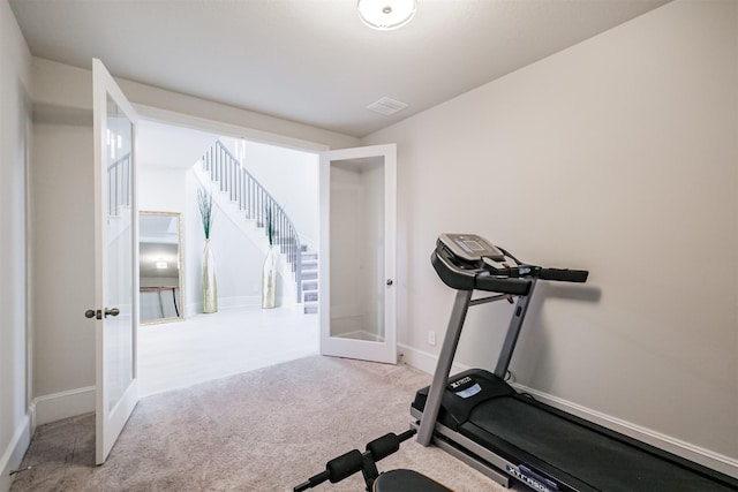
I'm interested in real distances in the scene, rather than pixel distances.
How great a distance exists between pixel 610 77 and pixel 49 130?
3865mm

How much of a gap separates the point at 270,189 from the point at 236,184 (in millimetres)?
737

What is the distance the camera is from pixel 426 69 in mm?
2473

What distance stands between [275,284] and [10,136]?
16.5ft

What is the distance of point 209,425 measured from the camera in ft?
7.55

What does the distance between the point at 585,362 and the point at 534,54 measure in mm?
2156

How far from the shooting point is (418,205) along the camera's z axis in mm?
3357

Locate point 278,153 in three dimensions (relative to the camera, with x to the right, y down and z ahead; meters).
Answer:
(-2.11, -2.15, 7.59)

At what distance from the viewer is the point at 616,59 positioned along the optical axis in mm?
2016

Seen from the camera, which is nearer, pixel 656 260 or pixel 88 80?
pixel 656 260

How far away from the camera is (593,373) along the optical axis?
213 cm

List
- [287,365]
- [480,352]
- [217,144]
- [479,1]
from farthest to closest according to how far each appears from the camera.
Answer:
1. [217,144]
2. [287,365]
3. [480,352]
4. [479,1]

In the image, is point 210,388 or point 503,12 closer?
point 503,12

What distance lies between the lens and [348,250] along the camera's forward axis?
3.89m

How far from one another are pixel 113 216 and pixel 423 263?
2571mm

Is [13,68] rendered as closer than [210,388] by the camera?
Yes

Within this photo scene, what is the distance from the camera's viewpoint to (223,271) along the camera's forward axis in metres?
6.50

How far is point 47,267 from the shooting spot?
7.79 feet

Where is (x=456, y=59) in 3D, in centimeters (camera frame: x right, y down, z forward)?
(63, -135, 235)

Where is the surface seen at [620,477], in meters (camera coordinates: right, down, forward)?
(1.16, 1.07, 1.50)

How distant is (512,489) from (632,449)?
666 mm

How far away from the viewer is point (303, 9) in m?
1.82

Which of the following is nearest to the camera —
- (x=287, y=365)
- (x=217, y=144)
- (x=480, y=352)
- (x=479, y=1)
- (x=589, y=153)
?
(x=479, y=1)
